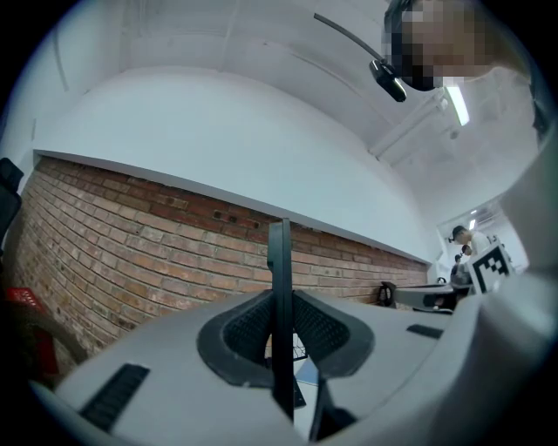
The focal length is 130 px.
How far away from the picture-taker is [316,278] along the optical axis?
66.8 centimetres

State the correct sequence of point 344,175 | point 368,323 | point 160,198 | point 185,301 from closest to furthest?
1. point 368,323
2. point 185,301
3. point 160,198
4. point 344,175

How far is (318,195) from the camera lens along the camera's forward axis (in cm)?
68.9

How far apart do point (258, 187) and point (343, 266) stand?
2.252 ft

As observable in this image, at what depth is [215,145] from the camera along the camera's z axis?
0.55 m

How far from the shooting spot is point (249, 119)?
28.46 inches

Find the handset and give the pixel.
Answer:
[280, 253]

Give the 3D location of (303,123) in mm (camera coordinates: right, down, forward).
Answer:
(206, -897, 983)

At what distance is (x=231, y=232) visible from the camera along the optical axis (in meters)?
0.58

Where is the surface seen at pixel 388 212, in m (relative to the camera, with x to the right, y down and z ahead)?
(1.007, -0.114, 1.021)

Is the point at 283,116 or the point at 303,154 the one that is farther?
the point at 283,116

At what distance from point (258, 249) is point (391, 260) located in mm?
1283

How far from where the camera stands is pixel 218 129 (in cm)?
59.4

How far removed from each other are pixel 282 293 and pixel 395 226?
139.3cm

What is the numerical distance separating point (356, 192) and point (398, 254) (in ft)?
2.80

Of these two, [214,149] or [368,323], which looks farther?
[214,149]

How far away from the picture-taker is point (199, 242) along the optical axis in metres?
0.51

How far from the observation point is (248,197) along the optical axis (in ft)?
1.71
